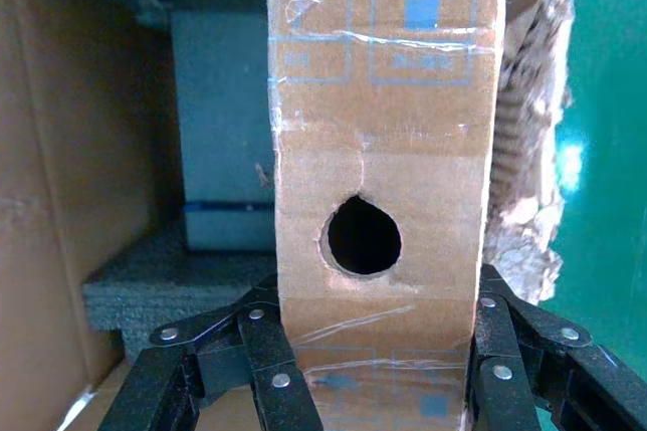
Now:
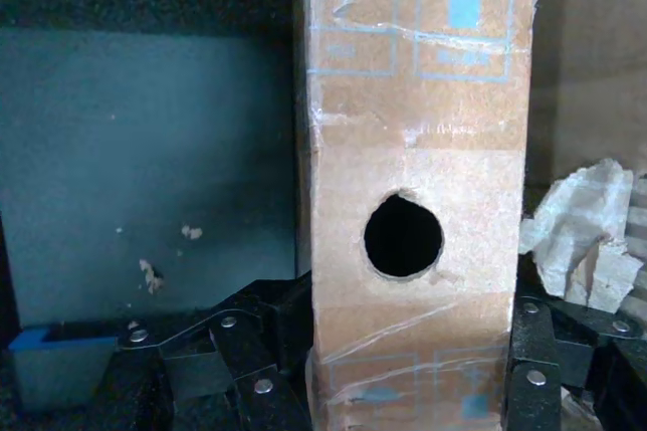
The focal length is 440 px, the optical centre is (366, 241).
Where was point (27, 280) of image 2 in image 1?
[189, 172]
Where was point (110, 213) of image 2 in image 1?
[240, 130]
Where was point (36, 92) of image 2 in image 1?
[203, 51]
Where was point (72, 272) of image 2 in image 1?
[216, 168]
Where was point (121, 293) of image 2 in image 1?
[243, 184]
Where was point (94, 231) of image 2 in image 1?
[230, 142]
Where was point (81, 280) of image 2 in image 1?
[221, 174]
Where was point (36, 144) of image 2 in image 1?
[201, 84]
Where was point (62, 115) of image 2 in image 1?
[217, 65]
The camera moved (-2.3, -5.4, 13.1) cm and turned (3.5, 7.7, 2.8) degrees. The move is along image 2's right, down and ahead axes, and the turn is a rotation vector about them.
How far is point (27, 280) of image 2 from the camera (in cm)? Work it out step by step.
In image 1: (189, 172)
Lens distortion: small
Corrected for the turn = (189, 172) rotated by (-3.5, -7.7, -2.8) degrees = (115, 206)
Parallax in x = 115 − 27 = 88 px
Pixels from centre = 115 − 366 = -251 px
Depth = (focal length × move right − pixels from centre × move ahead) ÷ parallax = (440 × (-2.3) − (-251) × 13.1) ÷ 88 = (-1012 − (-3288.1)) ÷ 88 = 2276.1 ÷ 88 = 25.9 cm
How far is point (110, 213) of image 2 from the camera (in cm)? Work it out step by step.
In image 1: (240, 130)
Lens distortion: small
Corrected for the turn = (240, 130) rotated by (-3.5, -7.7, -2.8) degrees = (170, 161)
Parallax in x = 170 − 110 = 60 px
Pixels from centre = 170 − 366 = -196 px
Depth = (focal length × move right − pixels from centre × move ahead) ÷ parallax = (440 × (-2.3) − (-196) × 13.1) ÷ 60 = (-1012 − (-2567.6)) ÷ 60 = 1555.6 ÷ 60 = 25.9 cm
